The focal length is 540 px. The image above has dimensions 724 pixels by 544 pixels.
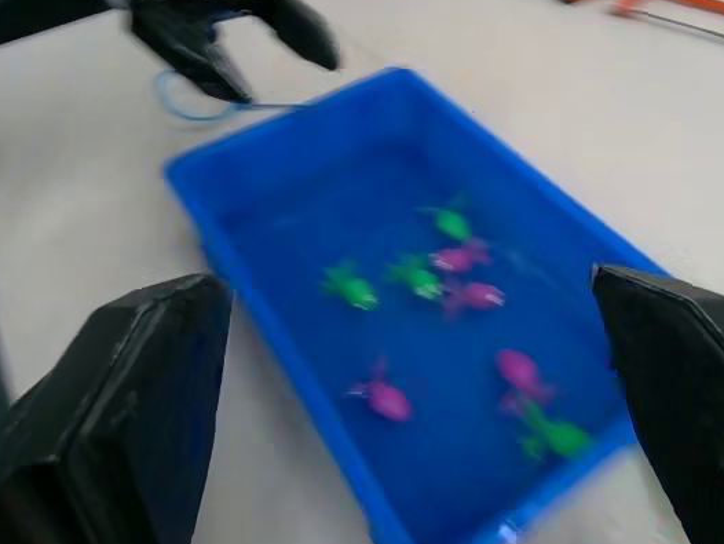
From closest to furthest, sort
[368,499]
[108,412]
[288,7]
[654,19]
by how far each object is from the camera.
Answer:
[108,412]
[368,499]
[288,7]
[654,19]

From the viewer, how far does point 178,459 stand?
2.84 inches

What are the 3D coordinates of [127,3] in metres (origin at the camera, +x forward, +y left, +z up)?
(0.279, 0.121, 0.139)

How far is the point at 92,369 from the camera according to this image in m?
0.063

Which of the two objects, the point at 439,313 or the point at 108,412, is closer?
the point at 108,412

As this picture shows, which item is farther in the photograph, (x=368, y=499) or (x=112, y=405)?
(x=368, y=499)

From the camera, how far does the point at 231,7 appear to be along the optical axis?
324 mm

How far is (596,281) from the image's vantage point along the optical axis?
9.8 cm

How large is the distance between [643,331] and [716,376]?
17 mm

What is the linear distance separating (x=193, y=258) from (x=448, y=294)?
0.598ft

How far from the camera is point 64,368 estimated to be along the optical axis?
6.4cm

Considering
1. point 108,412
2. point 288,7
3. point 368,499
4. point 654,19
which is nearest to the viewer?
point 108,412

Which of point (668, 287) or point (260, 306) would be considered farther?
point (260, 306)

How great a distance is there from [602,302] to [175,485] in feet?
0.246

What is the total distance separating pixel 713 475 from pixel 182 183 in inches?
12.23

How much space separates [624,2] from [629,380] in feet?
2.238

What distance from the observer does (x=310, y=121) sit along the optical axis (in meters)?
0.360

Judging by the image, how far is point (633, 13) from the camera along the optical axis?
1.958ft

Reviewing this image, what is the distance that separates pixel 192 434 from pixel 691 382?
0.223ft

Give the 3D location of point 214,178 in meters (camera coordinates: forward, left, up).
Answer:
(0.350, 0.095, 0.060)

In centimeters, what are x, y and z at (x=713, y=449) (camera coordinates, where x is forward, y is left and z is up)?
(6.4, -4.3, -2.2)

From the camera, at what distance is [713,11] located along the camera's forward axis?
0.589m

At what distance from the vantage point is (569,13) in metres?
0.612
